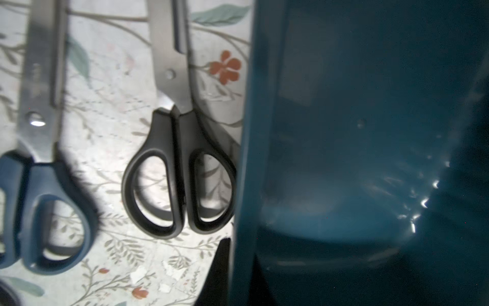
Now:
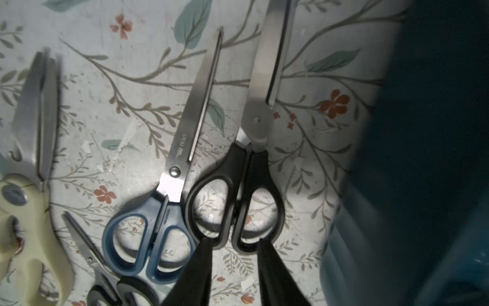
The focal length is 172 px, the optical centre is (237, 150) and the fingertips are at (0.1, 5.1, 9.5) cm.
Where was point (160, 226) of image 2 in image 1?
[27, 196]
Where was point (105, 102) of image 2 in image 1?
out of view
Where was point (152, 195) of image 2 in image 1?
[8, 155]
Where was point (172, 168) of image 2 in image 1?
[30, 115]
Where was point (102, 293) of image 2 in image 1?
out of view
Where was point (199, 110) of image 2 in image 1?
[52, 44]
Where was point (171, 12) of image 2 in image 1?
out of view
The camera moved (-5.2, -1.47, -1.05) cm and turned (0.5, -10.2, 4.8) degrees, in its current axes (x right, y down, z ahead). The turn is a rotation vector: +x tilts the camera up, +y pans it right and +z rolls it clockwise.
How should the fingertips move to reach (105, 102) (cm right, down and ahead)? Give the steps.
Match in image 1: out of view, so can't triangulate
Depth: about 10.6 cm
Right of the camera: about -8.2 cm
Down from the camera: about -2.7 cm
Offset = (right, down, depth) - fingertips = (-8.2, -2.7, 10.6) - (0.1, 5.1, 9.5) = (-8.3, -7.8, 1.1) cm
Between the fingers? no
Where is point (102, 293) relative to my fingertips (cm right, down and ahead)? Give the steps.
Match in image 1: out of view, so can't triangulate
Depth: about 14.9 cm
Right of the camera: about -11.7 cm
Down from the camera: about 11.7 cm
Offset = (right, down, depth) - fingertips = (-11.7, 11.7, 14.9) - (0.1, 5.1, 9.5) = (-11.8, 6.6, 5.4) cm
Between the fingers? no
